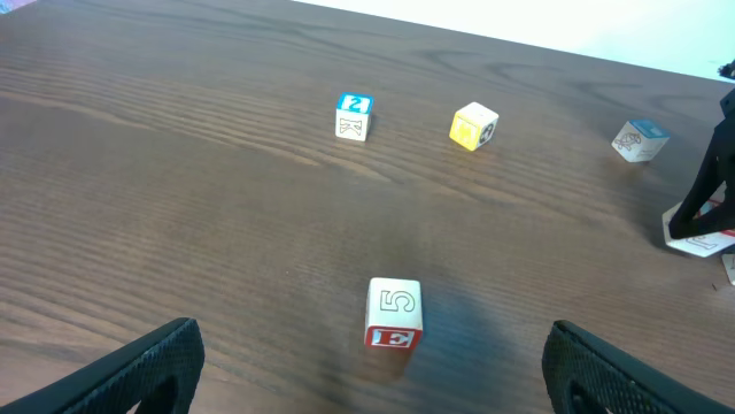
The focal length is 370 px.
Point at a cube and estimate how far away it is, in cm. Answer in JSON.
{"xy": [639, 142], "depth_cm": 35.5}
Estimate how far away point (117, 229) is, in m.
0.26
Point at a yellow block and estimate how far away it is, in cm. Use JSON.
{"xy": [465, 131], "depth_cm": 35.0}
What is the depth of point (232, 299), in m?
0.23
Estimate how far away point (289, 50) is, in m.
0.46
